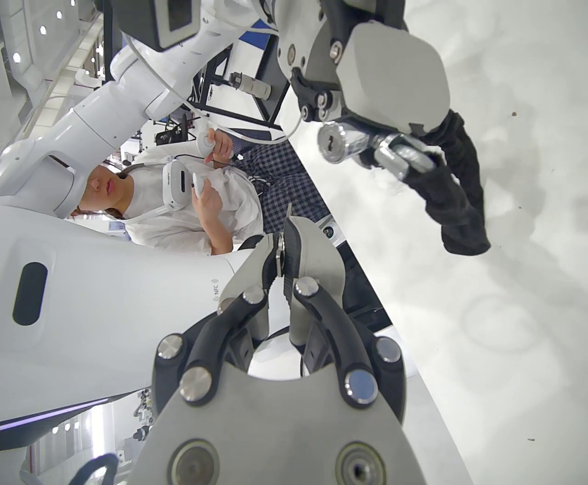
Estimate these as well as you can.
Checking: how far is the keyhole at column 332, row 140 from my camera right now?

Approximately 9.5 cm.

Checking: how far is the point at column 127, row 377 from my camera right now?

Approximately 27.0 cm.

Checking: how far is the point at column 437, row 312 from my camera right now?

Approximately 30.6 cm.

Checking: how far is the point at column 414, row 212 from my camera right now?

Approximately 33.0 cm.

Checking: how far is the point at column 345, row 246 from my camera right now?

Approximately 78.9 cm.

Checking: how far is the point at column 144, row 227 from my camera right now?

Approximately 69.1 cm.

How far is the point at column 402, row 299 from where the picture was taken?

Approximately 34.8 cm.

